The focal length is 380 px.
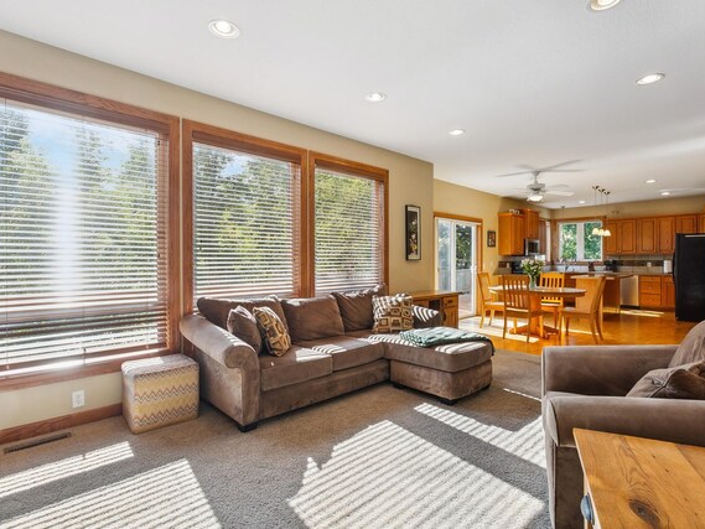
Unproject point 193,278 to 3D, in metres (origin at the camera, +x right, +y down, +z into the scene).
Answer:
(-1.41, 0.12, 3.40)

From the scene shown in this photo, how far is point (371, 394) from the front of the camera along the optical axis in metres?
3.38

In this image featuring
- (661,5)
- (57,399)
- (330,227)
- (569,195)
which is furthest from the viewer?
(569,195)

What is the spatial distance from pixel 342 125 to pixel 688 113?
3486mm

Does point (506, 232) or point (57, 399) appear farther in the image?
point (506, 232)

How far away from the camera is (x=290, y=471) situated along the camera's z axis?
7.14ft

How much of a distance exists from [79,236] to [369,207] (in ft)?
10.4

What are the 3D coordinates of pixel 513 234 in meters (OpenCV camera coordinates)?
(3.59, -0.66, 8.41)

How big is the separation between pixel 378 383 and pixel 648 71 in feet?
11.2

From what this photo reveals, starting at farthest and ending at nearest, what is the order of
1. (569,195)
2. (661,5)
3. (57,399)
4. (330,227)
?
(569,195)
(330,227)
(57,399)
(661,5)

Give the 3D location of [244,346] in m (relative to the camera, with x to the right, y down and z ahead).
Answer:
(-0.74, 0.56, 2.63)

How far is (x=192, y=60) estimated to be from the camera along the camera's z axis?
2870 mm

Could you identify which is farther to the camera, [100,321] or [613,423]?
[100,321]

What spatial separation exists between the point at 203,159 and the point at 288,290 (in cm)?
155

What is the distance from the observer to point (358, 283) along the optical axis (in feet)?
16.1

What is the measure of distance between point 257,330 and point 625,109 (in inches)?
158

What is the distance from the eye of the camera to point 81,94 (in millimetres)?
2815

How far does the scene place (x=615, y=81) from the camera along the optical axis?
10.1ft

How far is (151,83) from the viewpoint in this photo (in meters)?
3.17

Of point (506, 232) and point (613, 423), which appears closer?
point (613, 423)

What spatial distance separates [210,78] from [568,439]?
3.44 metres

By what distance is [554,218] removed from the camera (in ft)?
34.1

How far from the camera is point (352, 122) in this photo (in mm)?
4141
